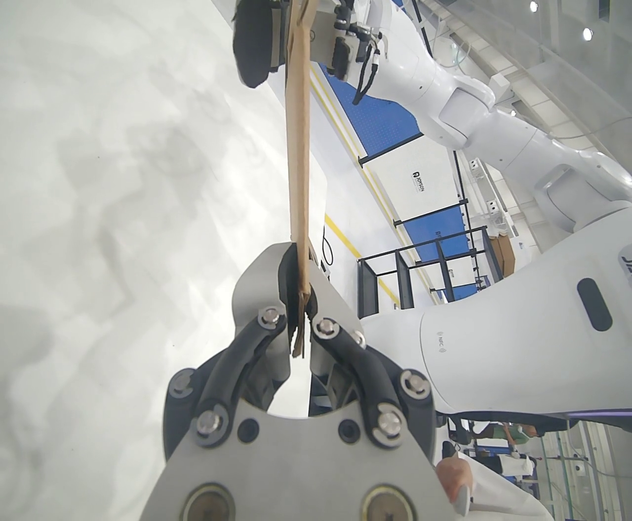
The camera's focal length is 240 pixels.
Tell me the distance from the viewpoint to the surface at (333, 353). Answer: 7.9cm
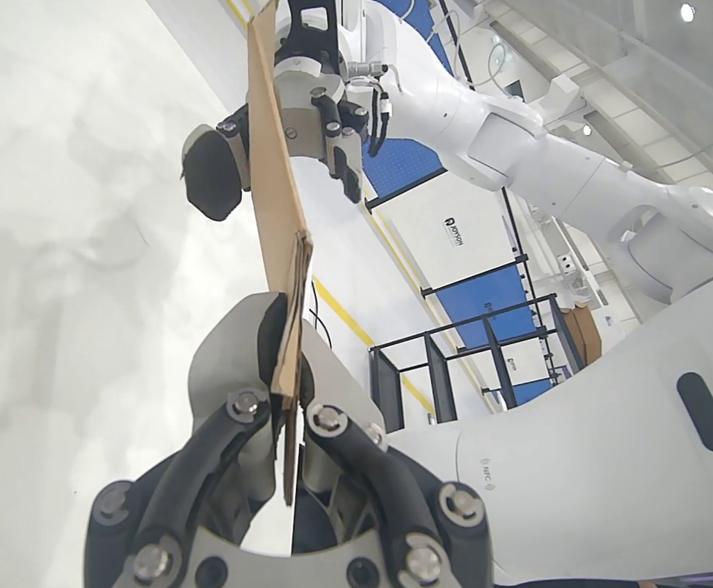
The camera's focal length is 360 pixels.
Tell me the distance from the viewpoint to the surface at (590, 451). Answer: 38.4cm
